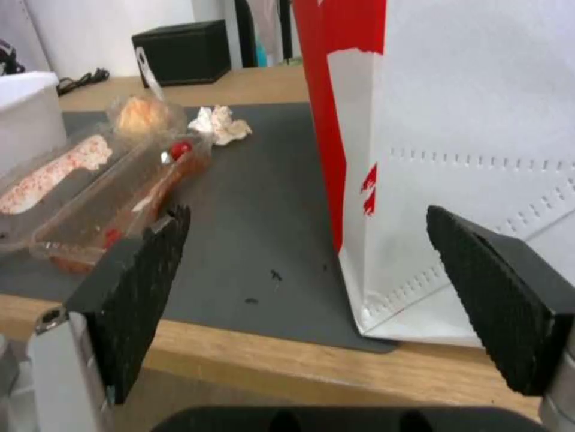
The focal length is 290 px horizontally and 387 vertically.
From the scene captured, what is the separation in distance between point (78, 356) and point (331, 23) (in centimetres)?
15.7

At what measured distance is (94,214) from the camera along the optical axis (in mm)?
304

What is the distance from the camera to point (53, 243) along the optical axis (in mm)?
256

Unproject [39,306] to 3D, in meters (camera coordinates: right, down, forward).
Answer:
(-0.213, 0.058, 0.246)

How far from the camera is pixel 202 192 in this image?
0.337 meters

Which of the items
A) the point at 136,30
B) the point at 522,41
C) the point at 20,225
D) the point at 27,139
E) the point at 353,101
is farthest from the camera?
the point at 136,30

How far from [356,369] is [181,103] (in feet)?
1.891

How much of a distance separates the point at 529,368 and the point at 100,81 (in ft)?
3.508

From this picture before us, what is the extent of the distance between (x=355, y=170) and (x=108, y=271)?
13.2 centimetres

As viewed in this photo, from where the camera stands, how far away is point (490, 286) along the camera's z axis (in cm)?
9.0

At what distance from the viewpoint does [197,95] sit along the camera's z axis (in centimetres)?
64.6

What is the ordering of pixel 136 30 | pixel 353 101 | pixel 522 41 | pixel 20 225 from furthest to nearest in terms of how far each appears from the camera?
pixel 136 30 → pixel 20 225 → pixel 353 101 → pixel 522 41

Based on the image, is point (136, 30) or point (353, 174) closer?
point (353, 174)

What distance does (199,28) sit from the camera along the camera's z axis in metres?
0.671

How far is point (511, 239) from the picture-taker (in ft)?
0.310

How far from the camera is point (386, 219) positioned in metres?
0.168

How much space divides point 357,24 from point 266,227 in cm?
17.1

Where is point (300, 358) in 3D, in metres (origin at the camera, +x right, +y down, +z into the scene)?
(0.008, 0.071, 0.192)

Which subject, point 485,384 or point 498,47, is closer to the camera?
point 498,47

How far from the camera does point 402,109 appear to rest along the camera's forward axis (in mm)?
146

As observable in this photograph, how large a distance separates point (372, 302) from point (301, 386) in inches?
2.42

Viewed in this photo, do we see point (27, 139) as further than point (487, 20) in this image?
Yes

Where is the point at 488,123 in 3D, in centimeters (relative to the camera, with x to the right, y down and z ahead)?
(9.3, -3.2, 13.4)
